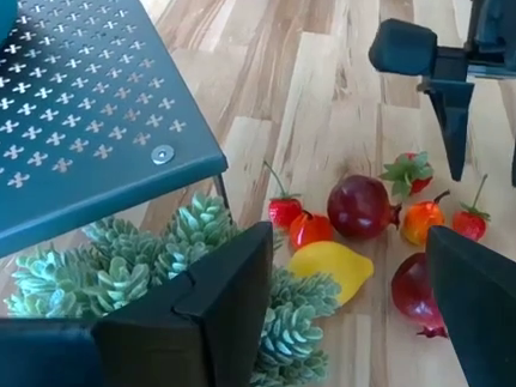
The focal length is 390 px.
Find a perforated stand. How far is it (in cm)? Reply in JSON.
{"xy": [72, 135], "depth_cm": 17.0}
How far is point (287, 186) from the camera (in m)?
0.331
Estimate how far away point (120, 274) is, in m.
0.133
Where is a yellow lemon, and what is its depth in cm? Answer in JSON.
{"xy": [322, 257], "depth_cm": 25.7}
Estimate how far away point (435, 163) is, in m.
0.357
